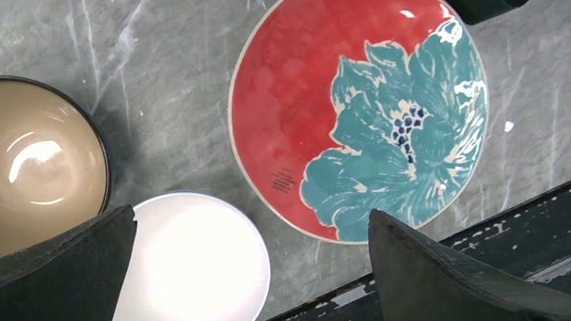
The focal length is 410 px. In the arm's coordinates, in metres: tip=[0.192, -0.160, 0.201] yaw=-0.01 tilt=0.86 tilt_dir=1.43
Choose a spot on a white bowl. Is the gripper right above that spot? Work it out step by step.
White bowl: pixel (192, 271)
Where the gripper would land: (223, 181)
Offset right in the image: about -0.025 m
Offset up in the image: about -0.072 m
Image right, in the arm's axes = (cos(yaw), sin(yaw)) = (cos(-0.01), sin(-0.01)) = (1.000, -0.010)
Image up, in the arm's axes = (-sin(yaw), cos(yaw)) = (0.010, 1.000)
Move = offset right * image right + offset up * image up = -0.025 * (1.000, -0.010) + (-0.072) * (0.010, 1.000) = (-0.026, -0.072) m
Goal = tip + move = (0.192, -0.160) + (-0.026, -0.072) = (0.166, -0.232) m
Distance to move = sqrt((-0.026)^2 + (-0.072)^2) = 0.077 m
Lined up (within 0.02 m)? 0.077 >= 0.02, so no
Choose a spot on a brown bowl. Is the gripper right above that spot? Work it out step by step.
Brown bowl: pixel (5, 163)
Where the gripper would land: (223, 181)
Offset right in the image: about -0.162 m
Offset up in the image: about 0.014 m
Image right, in the arm's axes = (cos(yaw), sin(yaw)) = (cos(-0.01), sin(-0.01)) = (1.000, -0.010)
Image up, in the arm's axes = (-sin(yaw), cos(yaw)) = (0.010, 1.000)
Move = offset right * image right + offset up * image up = -0.162 * (1.000, -0.010) + 0.014 * (0.010, 1.000) = (-0.162, 0.016) m
Goal = tip + move = (0.192, -0.160) + (-0.162, 0.016) = (0.030, -0.144) m
Distance to move = sqrt((-0.162)^2 + 0.016^2) = 0.163 m
Lined up (within 0.02 m)? 0.163 >= 0.02, so no
